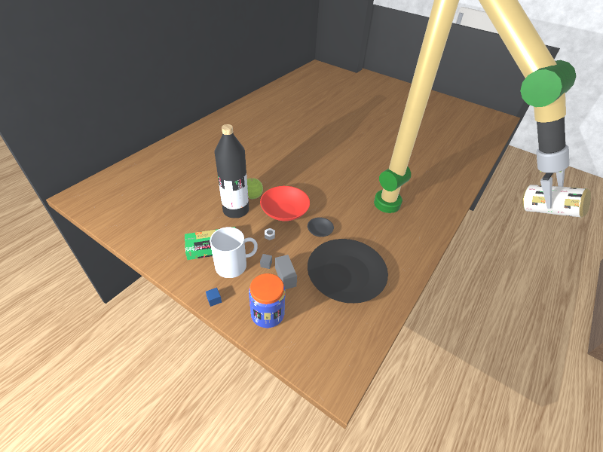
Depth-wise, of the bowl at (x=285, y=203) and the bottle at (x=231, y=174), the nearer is the bottle.
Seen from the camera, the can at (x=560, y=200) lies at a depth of 825 mm.
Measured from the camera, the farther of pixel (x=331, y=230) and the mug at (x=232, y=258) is pixel (x=331, y=230).
